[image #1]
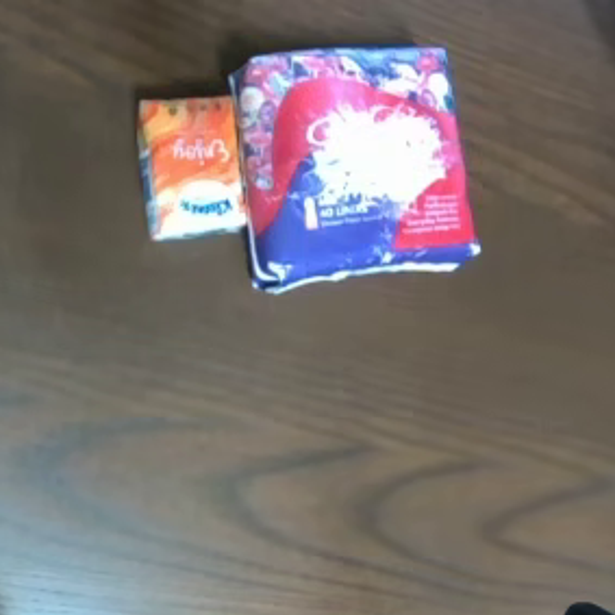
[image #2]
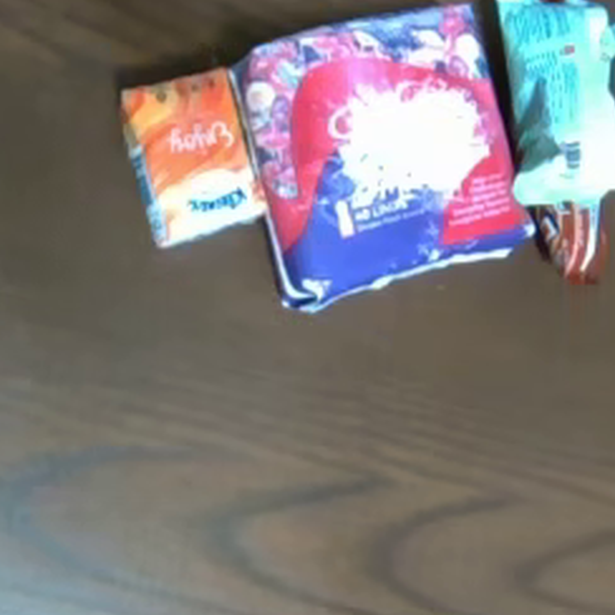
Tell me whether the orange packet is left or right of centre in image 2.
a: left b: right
a
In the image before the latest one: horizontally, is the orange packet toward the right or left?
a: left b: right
a
